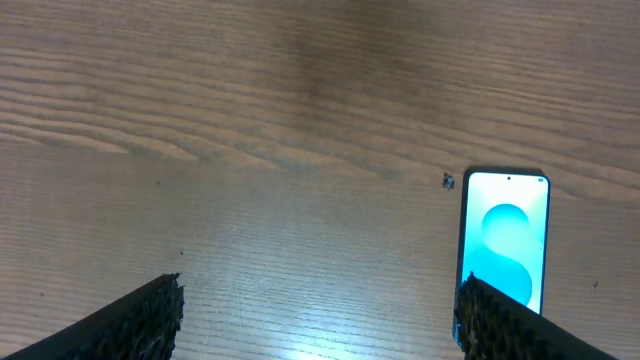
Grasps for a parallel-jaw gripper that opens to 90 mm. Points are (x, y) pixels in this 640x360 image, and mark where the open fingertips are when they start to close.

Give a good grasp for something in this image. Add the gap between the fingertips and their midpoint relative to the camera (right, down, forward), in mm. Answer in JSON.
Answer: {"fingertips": [[451, 235], [549, 239]], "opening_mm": 90, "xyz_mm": [160, 51, 290]}

